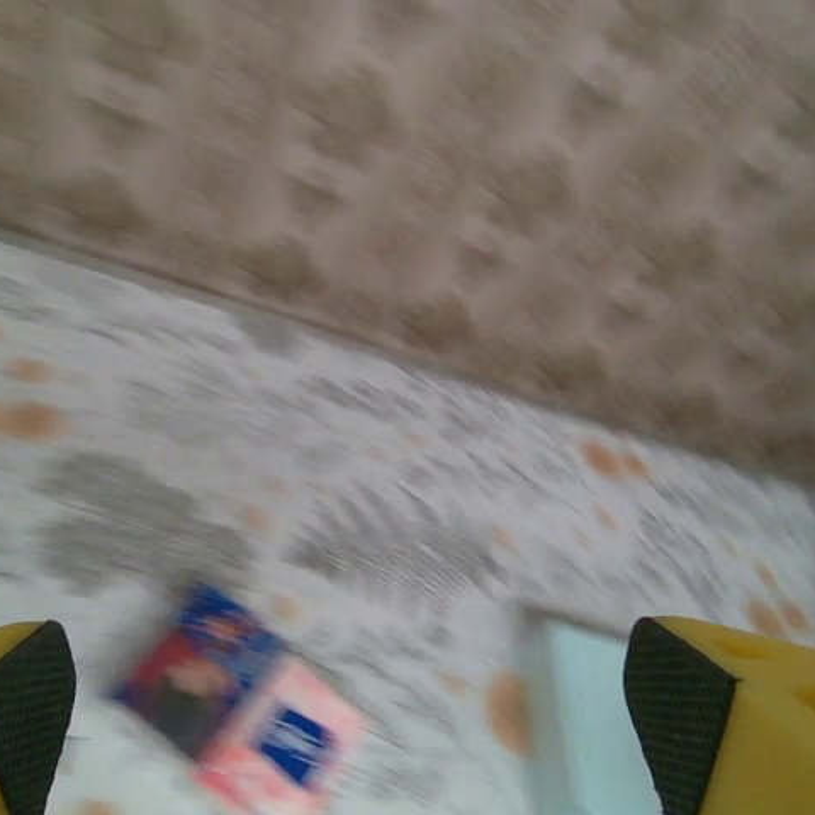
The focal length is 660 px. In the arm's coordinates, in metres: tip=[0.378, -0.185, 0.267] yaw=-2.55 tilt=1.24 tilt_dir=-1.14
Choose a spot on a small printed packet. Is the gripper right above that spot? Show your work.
Small printed packet: pixel (241, 696)
Spot straight below the gripper: below the picture
Error right in the picture: about 0.048 m
Error up in the picture: about 0.074 m
Picture right, in the arm's axes = (cos(yaw), sin(yaw)) = (cos(-2.55), sin(-2.55)) = (-0.830, -0.558)
Picture up, in the arm's axes = (-sin(yaw), cos(yaw)) = (0.558, -0.830)
Move = error right * picture right + error up * picture up = 0.048 * (-0.830, -0.558) + 0.074 * (0.558, -0.830) = (0.001, -0.088) m
New position = tip + move = (0.378, -0.185) + (0.001, -0.088) = (0.379, -0.273) m
Length of the move = sqrt(0.001^2 + (-0.088)^2) = 0.088 m
Lined up (within 0.02 m)? 0.088 >= 0.02, so no
